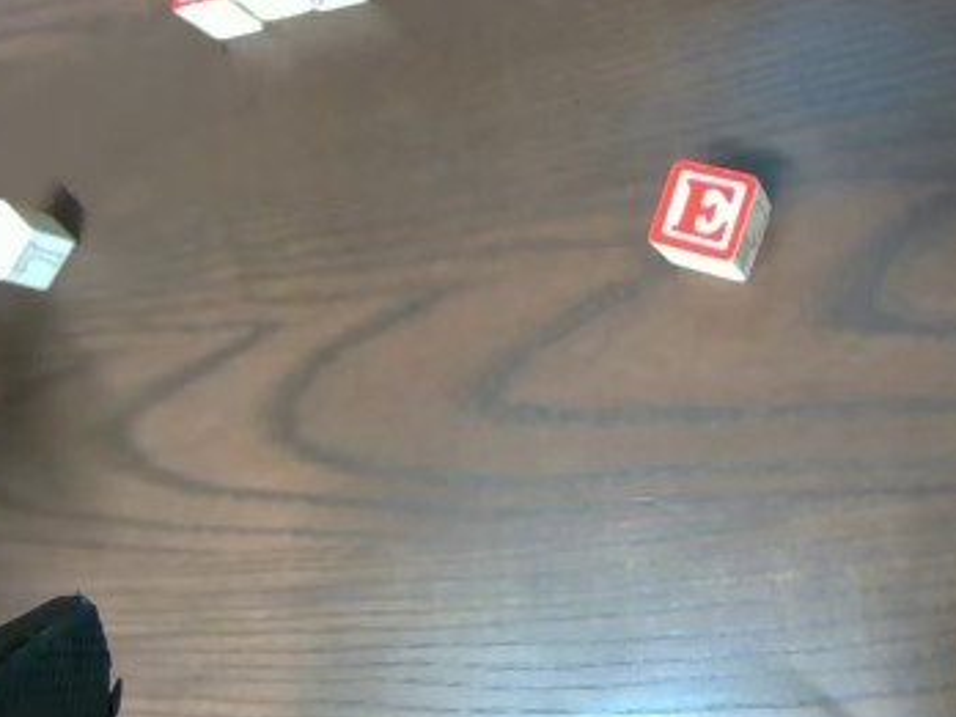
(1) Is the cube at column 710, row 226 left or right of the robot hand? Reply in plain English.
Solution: It's right for the cube at column 710, row 226.
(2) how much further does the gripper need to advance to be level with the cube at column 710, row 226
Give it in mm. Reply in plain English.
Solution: Looks like 210 mm.
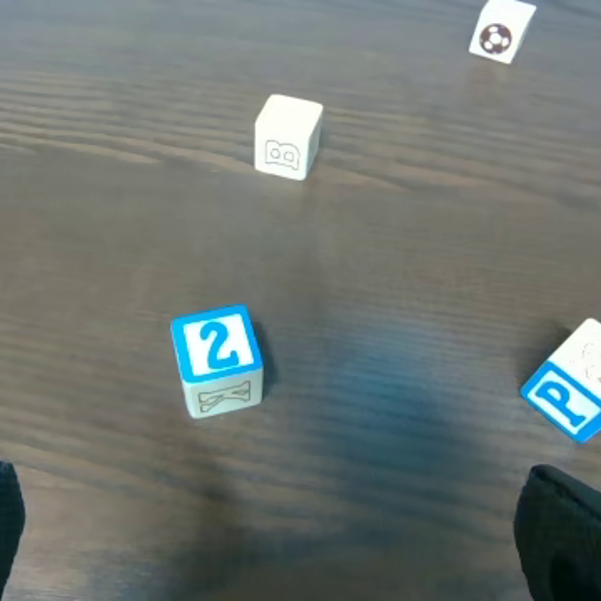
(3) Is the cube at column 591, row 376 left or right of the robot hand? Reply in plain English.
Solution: It's right for the cube at column 591, row 376.
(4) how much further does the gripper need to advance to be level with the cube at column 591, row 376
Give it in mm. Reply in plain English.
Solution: Looks like 97 mm.
